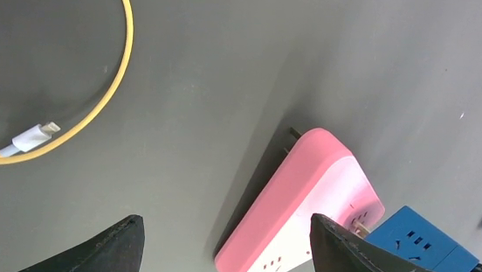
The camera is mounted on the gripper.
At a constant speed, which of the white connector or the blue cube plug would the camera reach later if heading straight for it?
the blue cube plug
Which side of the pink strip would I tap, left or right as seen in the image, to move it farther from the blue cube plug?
right
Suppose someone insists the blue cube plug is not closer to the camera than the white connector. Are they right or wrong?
right
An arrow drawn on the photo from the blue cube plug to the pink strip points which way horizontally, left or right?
left
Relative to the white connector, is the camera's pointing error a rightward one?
yes
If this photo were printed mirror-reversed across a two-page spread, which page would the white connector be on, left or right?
right
